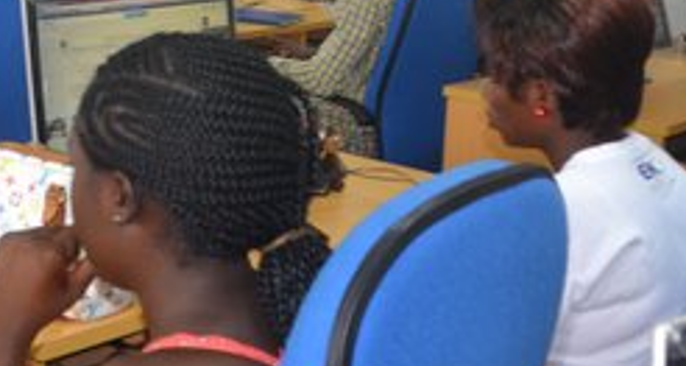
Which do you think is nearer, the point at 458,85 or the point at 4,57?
the point at 4,57

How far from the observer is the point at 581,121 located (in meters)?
2.11

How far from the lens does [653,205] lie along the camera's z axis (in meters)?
1.95

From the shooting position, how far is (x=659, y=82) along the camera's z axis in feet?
14.9

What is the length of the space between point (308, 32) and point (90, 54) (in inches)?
119

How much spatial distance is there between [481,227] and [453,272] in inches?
1.9

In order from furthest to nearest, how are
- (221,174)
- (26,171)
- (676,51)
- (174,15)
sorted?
(676,51), (174,15), (26,171), (221,174)

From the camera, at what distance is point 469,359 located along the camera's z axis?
46.4 inches

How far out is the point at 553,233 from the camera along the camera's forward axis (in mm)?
1267

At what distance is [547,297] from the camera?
1.28 m

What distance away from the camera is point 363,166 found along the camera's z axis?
3.12m

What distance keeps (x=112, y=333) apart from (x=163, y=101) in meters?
0.78

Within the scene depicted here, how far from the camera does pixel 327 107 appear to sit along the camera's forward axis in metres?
4.27

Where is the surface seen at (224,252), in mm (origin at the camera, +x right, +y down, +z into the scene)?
(-106, 62, 1383)

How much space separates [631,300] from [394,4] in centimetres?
231

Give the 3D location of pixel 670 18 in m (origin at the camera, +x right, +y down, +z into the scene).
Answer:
(1.33, -0.67, 6.32)

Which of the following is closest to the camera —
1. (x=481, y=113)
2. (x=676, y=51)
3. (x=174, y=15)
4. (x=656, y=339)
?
(x=656, y=339)

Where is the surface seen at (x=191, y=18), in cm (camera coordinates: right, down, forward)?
(-29, -31, 291)

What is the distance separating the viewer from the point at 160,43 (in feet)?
4.69

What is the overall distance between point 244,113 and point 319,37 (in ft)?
14.9

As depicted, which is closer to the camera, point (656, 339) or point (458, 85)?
point (656, 339)

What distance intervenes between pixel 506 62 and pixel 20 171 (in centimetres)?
68

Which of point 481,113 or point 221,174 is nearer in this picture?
point 221,174
